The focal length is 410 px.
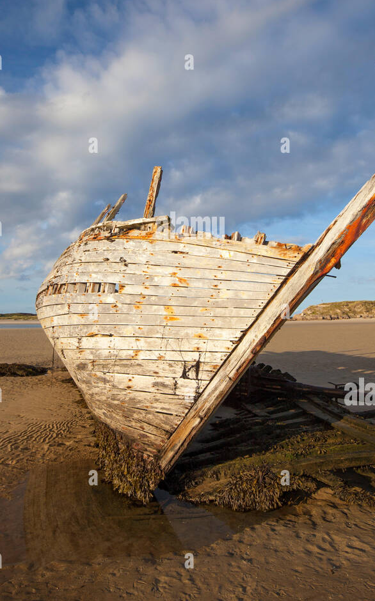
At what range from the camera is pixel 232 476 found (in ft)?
19.3

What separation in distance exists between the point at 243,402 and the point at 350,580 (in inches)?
188

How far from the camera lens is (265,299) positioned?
196 inches

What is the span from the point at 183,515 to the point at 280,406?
11.2ft

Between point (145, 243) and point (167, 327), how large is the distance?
1.16 m

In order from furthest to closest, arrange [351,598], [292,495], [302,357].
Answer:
[302,357] > [292,495] > [351,598]

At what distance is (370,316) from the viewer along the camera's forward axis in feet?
191

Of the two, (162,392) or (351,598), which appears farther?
(162,392)

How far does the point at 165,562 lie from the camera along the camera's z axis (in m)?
4.51

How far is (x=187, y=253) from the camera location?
5210mm

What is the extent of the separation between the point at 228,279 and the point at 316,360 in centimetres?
1622

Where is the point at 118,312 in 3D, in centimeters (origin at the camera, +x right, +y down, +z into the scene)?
(-94, 15, 557)

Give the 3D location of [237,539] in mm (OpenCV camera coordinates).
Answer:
(568, 2717, 4954)

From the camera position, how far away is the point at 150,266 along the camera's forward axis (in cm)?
537

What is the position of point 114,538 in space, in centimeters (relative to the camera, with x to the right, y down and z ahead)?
(-83, 270, 497)

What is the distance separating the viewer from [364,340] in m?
27.8

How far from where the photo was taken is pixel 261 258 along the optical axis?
16.4ft

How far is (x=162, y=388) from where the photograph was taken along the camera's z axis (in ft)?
17.7

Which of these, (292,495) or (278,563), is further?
(292,495)

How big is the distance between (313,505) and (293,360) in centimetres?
1484

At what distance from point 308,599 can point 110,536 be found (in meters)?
2.26

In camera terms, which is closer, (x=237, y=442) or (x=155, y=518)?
(x=155, y=518)

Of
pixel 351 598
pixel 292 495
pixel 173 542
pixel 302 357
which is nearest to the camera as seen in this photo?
pixel 351 598
